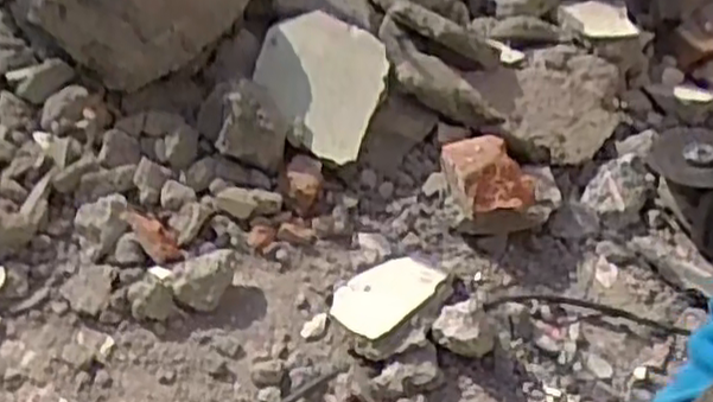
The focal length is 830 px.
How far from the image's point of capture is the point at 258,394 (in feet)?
2.143

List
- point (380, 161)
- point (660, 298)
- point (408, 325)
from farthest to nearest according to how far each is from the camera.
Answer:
point (380, 161) > point (660, 298) > point (408, 325)

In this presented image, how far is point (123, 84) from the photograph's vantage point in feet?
2.718

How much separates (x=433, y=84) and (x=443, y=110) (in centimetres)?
2.8

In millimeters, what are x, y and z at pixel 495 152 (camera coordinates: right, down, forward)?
(129, -45, 771)

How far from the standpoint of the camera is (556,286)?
2.430 feet

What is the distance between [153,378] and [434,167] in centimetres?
33.7

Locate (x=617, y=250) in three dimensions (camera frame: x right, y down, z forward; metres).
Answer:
(0.240, 0.046, 0.760)

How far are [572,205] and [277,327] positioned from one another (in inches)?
12.00

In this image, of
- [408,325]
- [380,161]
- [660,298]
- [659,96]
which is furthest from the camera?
[659,96]

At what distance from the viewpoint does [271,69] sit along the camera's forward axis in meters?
0.847

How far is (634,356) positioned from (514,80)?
304mm

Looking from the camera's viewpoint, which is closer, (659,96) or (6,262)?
(6,262)

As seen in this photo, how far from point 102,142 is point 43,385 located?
25.1 centimetres

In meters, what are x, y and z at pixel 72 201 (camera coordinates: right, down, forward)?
(-0.267, 0.000, 0.774)

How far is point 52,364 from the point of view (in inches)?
26.29

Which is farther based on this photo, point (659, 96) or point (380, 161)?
point (659, 96)

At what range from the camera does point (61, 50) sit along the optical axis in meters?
0.870

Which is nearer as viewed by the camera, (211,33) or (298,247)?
(298,247)

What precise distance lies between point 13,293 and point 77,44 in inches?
10.56

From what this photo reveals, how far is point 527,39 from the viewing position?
91.6 centimetres

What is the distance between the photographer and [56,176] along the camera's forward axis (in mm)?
760

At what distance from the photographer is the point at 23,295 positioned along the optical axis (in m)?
0.704
